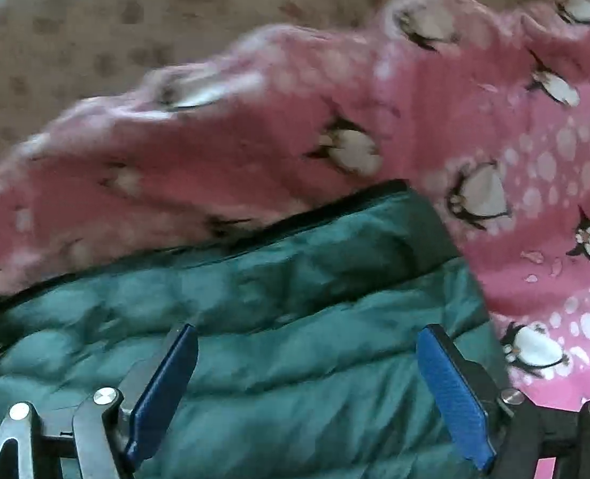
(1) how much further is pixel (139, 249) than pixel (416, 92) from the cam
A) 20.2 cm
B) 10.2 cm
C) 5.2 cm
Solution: C) 5.2 cm
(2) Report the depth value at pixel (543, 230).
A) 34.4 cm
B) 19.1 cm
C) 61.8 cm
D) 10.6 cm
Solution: B) 19.1 cm
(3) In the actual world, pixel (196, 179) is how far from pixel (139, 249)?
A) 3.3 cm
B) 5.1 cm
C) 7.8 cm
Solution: C) 7.8 cm
